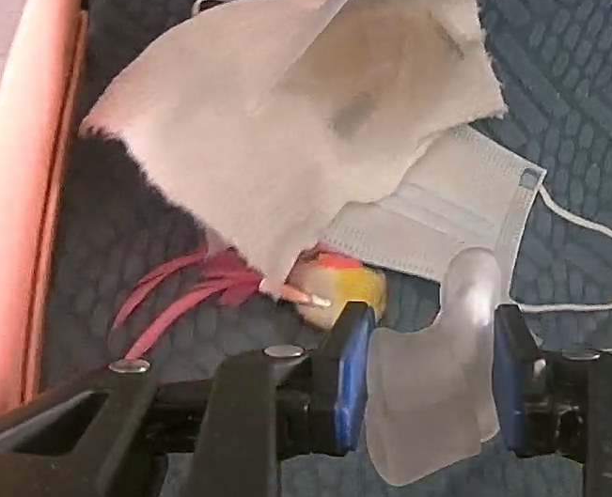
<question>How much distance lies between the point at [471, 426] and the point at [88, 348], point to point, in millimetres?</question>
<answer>161</answer>
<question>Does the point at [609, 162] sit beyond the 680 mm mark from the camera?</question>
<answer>No</answer>
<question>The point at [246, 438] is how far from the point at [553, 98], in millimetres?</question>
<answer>292</answer>
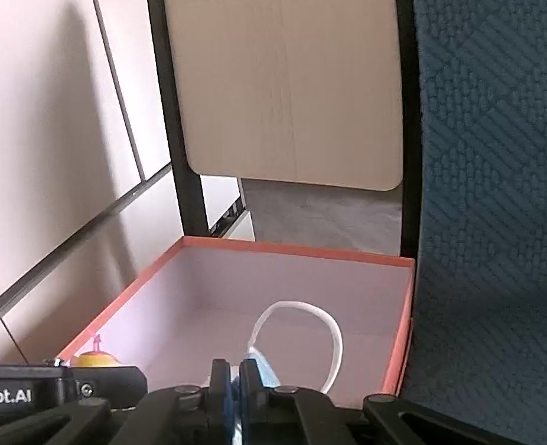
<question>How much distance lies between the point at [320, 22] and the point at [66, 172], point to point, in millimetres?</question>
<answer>412</answer>
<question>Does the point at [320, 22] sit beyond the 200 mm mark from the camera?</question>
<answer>Yes</answer>
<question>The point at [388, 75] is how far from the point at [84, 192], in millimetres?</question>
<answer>468</answer>
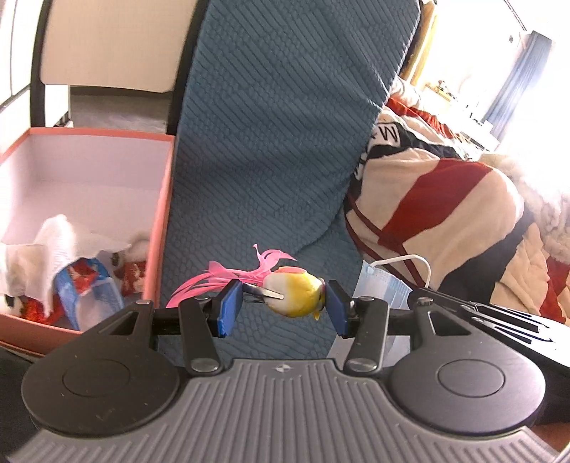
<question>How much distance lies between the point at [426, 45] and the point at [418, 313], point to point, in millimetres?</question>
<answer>1907</answer>
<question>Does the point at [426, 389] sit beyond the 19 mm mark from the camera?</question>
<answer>Yes</answer>
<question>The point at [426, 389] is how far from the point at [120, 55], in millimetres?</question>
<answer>506</answer>
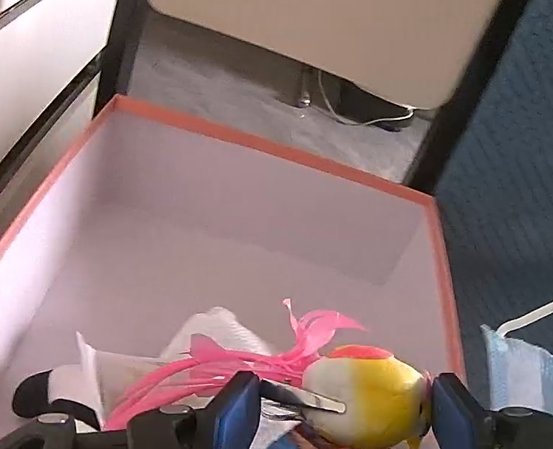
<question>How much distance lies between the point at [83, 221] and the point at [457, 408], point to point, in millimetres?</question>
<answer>436</answer>
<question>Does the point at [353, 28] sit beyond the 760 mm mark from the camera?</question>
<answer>No</answer>
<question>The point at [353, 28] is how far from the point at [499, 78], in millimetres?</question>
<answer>133</answer>
